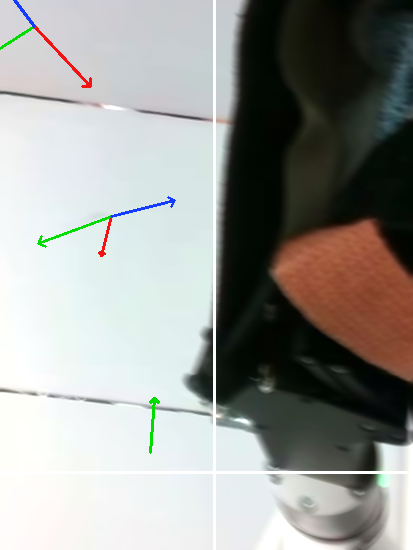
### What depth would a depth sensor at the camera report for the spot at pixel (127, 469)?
Approximately 30.2 inches.

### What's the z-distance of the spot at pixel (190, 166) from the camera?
Around 34.4 inches.

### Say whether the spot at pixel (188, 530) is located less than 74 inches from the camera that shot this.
Yes

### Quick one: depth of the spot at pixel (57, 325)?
It's about 31.7 inches away.

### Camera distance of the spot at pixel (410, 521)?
It's about 28.8 inches away.

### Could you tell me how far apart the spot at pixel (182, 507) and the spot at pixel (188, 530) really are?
1.0 inches or so.

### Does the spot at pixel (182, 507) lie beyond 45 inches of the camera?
No

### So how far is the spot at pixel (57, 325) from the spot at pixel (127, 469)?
Best guess: 7.6 inches.

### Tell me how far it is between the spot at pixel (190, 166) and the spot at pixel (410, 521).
Roughly 20.2 inches in a straight line.

